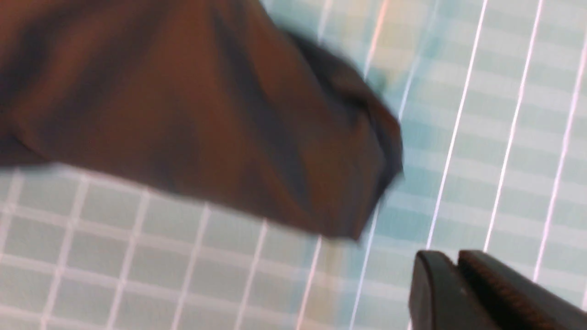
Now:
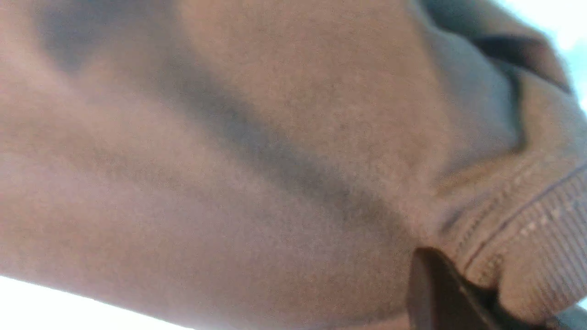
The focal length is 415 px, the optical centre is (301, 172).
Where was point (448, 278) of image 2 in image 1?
on the gripper
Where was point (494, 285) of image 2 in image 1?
on the gripper
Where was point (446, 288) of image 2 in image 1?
on the gripper
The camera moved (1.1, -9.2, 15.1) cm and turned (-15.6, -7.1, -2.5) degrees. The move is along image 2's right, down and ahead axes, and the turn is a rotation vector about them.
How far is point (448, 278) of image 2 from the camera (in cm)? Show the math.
Same point in image 1: it moves with the camera, so can't triangulate
Estimated depth ≈ 9.4 cm
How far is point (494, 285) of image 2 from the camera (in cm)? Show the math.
Same point in image 1: it moves with the camera, so can't triangulate
Estimated depth ≈ 9.2 cm
